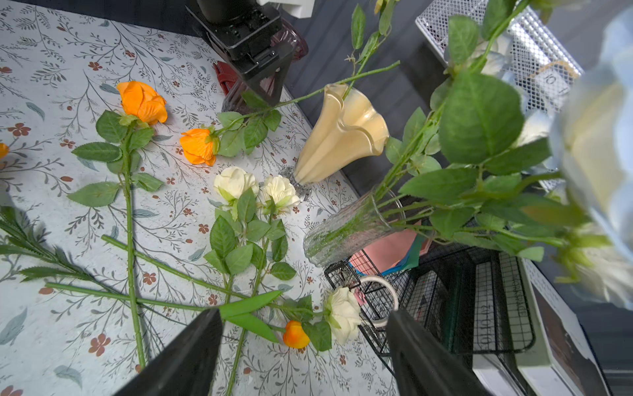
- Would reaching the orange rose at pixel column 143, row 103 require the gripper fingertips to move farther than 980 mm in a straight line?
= no
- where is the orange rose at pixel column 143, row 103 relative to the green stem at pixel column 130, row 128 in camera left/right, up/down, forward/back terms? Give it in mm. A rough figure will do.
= 14 to the right, 40 up, 9 forward
